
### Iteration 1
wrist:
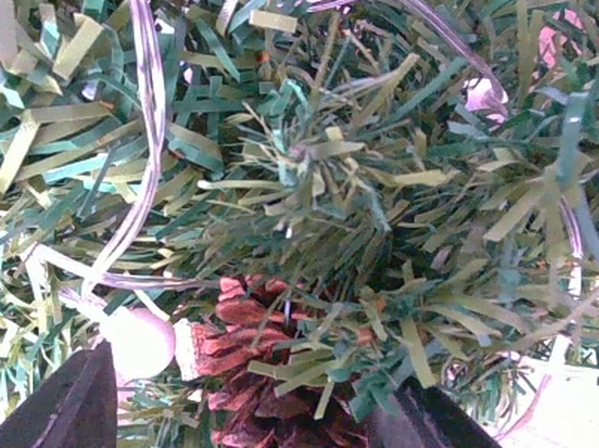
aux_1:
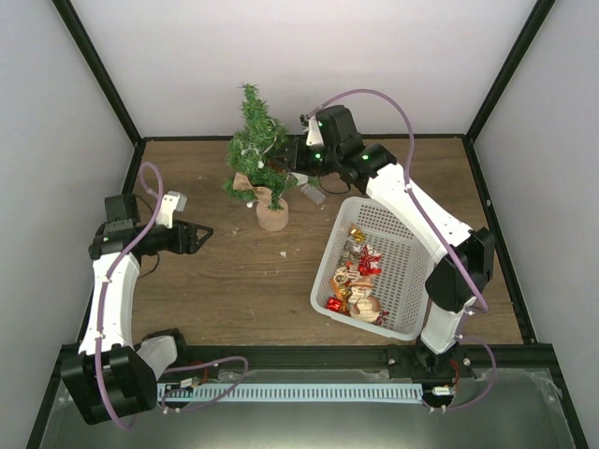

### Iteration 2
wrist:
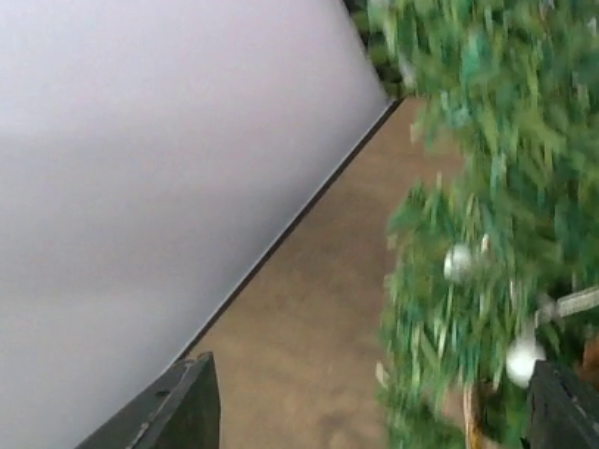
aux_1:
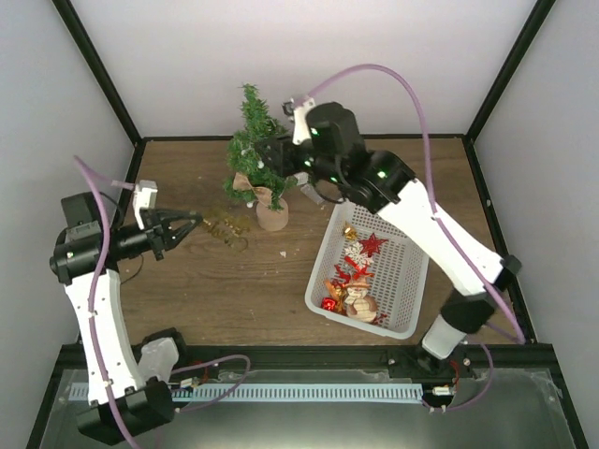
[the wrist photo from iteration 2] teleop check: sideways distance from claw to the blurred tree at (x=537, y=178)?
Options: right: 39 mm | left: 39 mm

right: 39 mm

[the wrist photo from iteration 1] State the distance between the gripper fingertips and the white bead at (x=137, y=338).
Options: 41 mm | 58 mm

41 mm

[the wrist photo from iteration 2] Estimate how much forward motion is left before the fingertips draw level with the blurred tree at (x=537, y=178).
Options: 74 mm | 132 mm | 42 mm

74 mm

